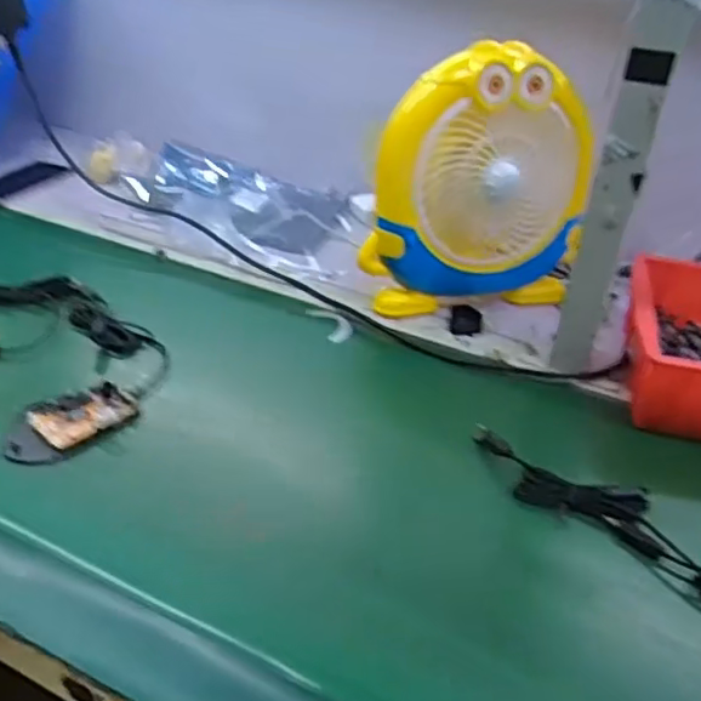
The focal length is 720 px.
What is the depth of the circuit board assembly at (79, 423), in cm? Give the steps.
Opposite edges: (3, 446), (138, 402)
True size ~ 11.8 cm
Size in the image = sqrt((138 - 3)**2 + (446 - 402)**2) = 142 px
Distance from the camera = focal length * true size / size in the image = 720 * 11.8 / 142 = 59.8 cm
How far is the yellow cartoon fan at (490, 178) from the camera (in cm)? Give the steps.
Opposite edges: (479, 40), (477, 297)
True size ~ 27.1 cm
Size in the image = sqrt((479 - 477)**2 + (297 - 40)**2) = 257 px
Distance from the camera = focal length * true size / size in the image = 720 * 27.1 / 257 = 75.9 cm
